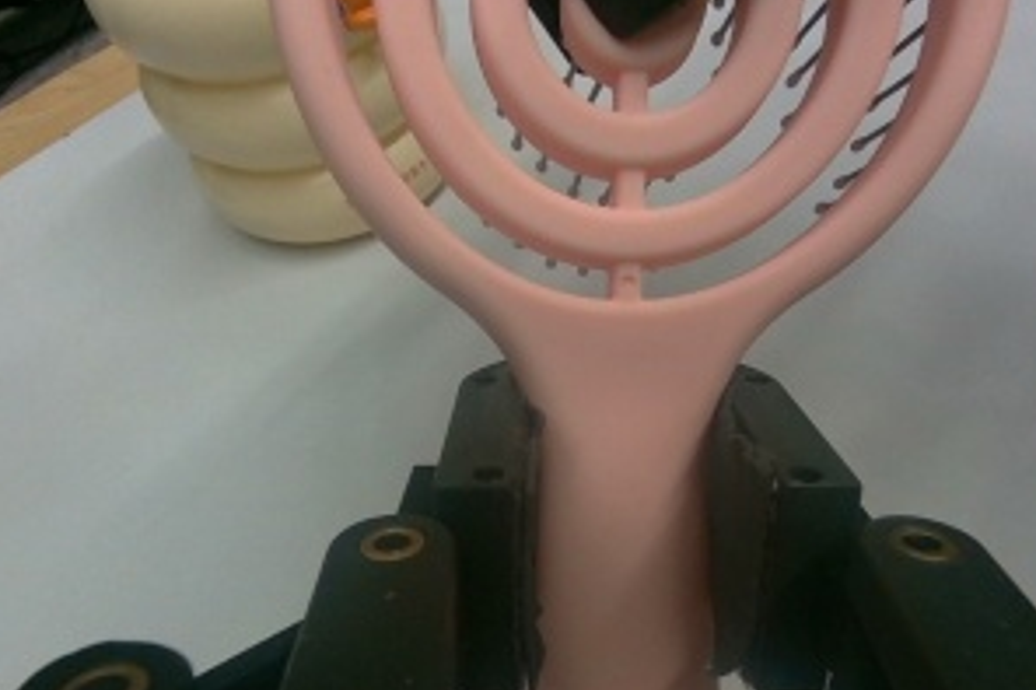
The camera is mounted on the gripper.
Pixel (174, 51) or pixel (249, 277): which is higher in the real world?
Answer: Pixel (174, 51)
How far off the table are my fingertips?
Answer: 0.088 m
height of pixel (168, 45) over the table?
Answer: 0.082 m
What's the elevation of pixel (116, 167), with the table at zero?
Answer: 0.000 m
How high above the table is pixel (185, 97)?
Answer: 0.063 m
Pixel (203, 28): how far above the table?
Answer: 0.086 m
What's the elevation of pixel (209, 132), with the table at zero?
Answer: 0.052 m
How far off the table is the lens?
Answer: 0.186 m
